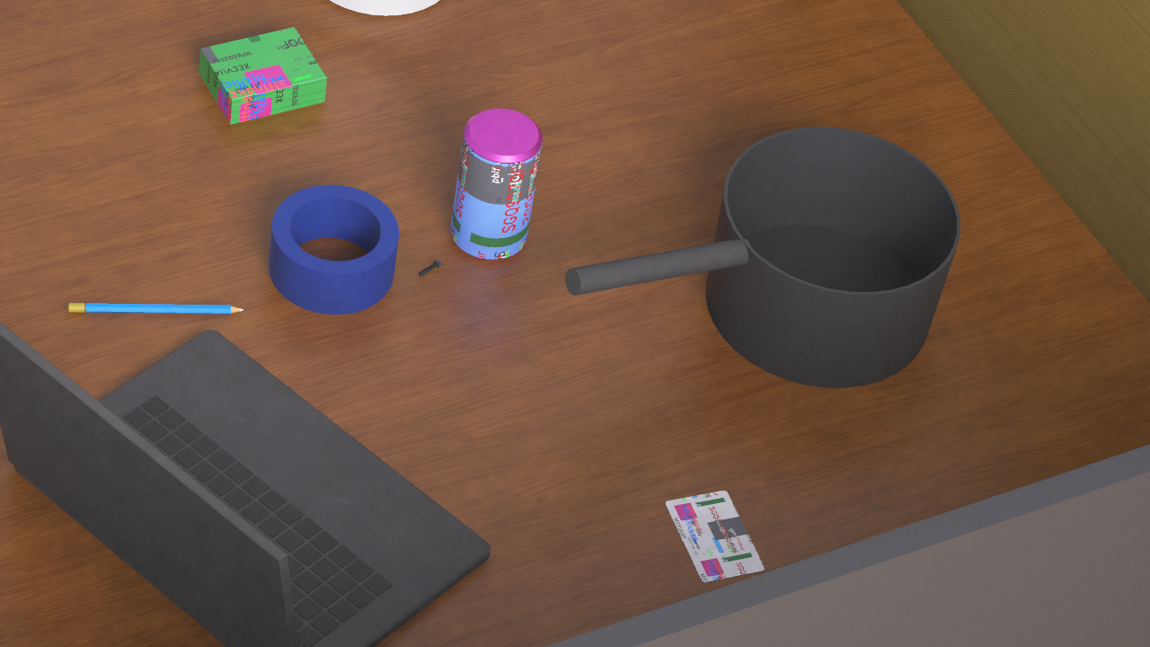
viewer distance to the pot at (822, 237) - 2.81m.
distance from camera to pixel (243, 75) - 2.82m.
depth reading for pixel (986, 65) - 3.04m.
the card at (714, 536) camera distance - 2.56m.
